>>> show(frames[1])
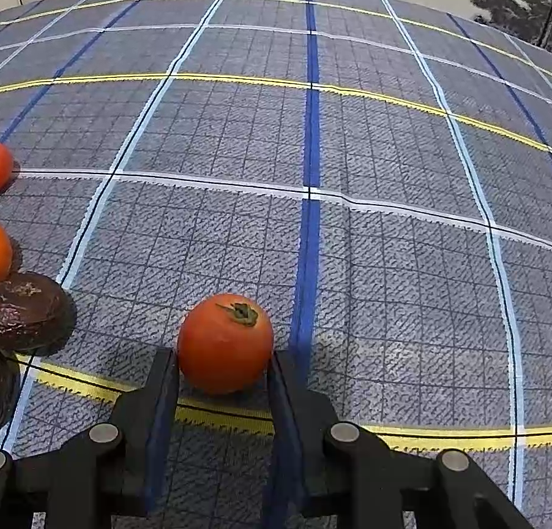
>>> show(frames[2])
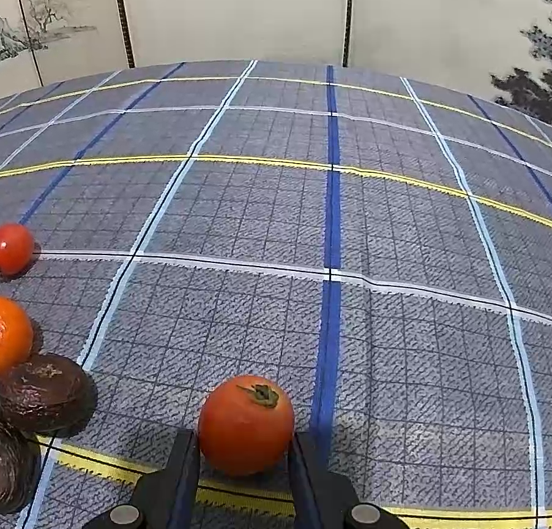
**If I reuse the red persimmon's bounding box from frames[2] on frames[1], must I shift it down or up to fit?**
up

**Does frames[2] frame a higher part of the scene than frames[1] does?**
yes

